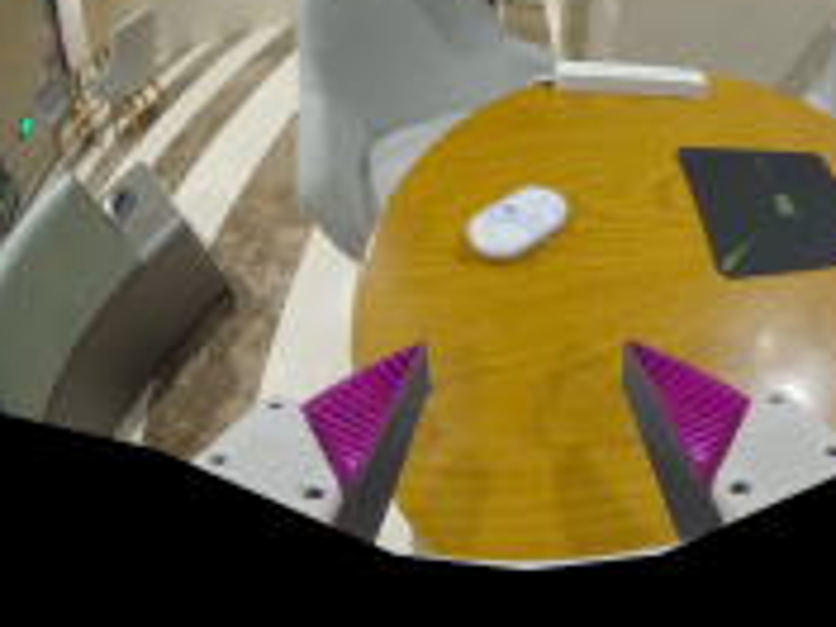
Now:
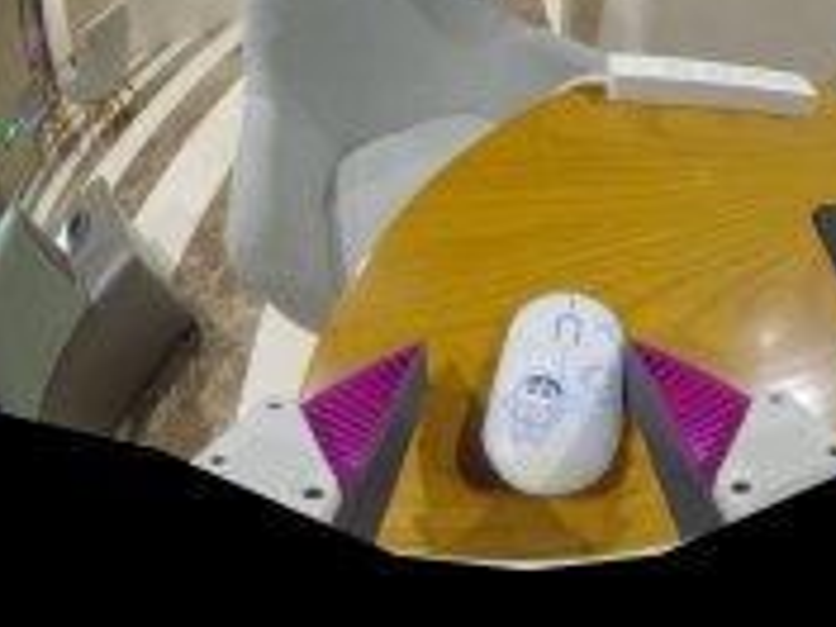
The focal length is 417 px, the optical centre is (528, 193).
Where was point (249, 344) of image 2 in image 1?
[281, 305]
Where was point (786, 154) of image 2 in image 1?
[671, 120]
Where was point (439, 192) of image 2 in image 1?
[451, 137]
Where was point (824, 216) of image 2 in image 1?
[685, 154]
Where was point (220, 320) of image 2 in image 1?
[254, 286]
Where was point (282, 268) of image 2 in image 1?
[337, 206]
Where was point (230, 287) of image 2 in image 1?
[263, 258]
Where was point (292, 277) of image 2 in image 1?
[343, 214]
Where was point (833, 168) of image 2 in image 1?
[708, 128]
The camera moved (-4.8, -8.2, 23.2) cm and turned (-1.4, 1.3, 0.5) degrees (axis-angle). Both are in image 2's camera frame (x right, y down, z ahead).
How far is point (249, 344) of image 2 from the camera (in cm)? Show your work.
Match in image 1: (281, 305)
Lens distortion: too large to triangulate
Depth by eye: about 94.3 cm
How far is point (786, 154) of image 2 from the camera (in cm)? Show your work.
Match in image 1: (671, 120)
Lens distortion: too large to triangulate
Depth by eye: about 32.6 cm
